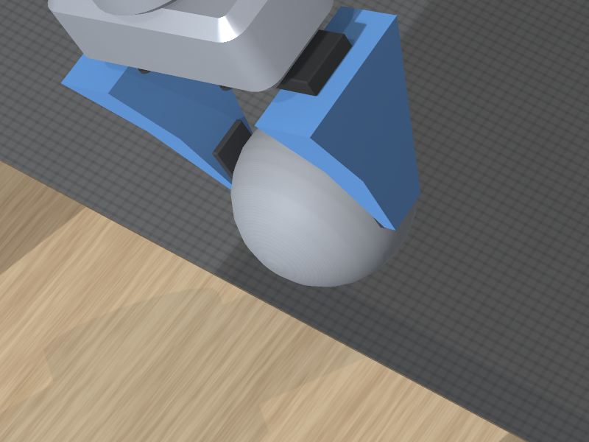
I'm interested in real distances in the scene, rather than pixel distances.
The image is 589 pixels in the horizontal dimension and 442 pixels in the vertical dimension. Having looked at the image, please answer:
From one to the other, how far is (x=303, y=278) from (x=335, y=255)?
0.053ft

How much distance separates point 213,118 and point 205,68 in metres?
0.078

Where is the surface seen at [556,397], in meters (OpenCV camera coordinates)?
(0.215, 0.144, 1.993)

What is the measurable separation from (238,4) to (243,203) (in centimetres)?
9.4

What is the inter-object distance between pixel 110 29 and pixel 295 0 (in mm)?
58

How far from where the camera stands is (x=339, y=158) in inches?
26.48

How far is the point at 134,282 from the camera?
1135 mm

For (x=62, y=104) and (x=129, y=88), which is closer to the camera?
(x=129, y=88)

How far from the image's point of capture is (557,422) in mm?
1978

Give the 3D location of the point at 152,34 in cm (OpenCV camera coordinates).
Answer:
(-3.9, -5.1, 67.2)

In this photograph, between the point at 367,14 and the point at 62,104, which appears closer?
the point at 367,14

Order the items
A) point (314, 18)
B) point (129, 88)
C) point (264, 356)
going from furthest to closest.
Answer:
point (264, 356), point (129, 88), point (314, 18)

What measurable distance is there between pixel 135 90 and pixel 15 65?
57.86 inches

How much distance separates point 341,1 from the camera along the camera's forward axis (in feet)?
7.355

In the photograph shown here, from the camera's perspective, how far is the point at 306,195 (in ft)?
2.347

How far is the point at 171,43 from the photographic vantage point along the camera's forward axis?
0.669 metres

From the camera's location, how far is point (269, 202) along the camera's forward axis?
720mm

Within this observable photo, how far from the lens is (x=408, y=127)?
69.8 cm

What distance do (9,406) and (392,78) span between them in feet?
1.488

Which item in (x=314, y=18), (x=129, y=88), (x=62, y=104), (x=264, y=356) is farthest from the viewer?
(x=62, y=104)

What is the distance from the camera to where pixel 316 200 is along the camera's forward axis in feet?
2.345

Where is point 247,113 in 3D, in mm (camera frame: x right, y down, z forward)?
(-42, -95, 2156)
